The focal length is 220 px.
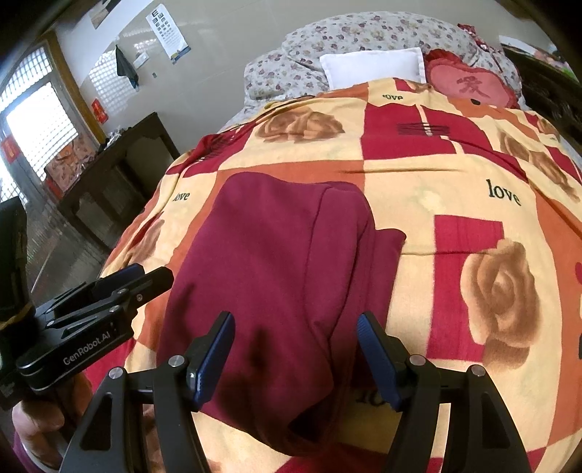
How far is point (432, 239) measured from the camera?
193 mm

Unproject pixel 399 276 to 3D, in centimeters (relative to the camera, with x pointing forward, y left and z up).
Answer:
(18.7, -9.8, -1.7)

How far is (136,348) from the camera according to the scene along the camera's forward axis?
238mm

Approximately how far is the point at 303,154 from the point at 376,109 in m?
0.263

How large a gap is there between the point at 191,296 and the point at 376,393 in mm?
179

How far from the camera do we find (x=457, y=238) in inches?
7.19

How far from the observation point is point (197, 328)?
0.173 m

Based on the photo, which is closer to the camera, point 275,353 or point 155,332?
point 275,353

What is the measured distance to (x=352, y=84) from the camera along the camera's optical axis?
619 mm

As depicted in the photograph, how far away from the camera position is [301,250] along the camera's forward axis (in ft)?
0.608

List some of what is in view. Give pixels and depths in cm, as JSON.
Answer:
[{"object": "maroon garment", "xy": [276, 262], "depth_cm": 18.4}]

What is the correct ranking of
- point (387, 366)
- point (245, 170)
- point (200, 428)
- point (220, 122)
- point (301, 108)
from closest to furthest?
point (387, 366)
point (200, 428)
point (245, 170)
point (301, 108)
point (220, 122)

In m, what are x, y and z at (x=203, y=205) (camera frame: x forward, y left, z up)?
(0.354, 0.151, 0.088)

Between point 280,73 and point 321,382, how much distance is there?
3.502 feet

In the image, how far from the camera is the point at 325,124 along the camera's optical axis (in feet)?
1.300

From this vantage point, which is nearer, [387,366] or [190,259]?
[387,366]

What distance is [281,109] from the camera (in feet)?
1.425

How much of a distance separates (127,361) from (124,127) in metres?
2.169
